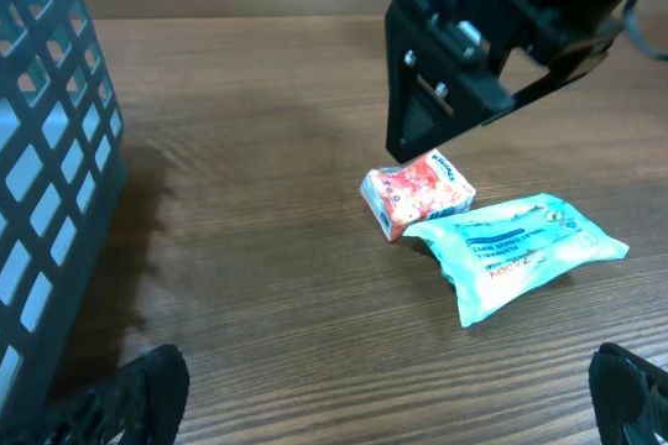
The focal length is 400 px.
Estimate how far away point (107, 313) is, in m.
0.235
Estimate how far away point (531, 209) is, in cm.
29.6
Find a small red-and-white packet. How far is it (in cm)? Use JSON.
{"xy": [415, 192], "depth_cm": 28.7}
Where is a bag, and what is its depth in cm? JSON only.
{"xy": [506, 246], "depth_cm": 26.2}
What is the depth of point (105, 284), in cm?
24.7
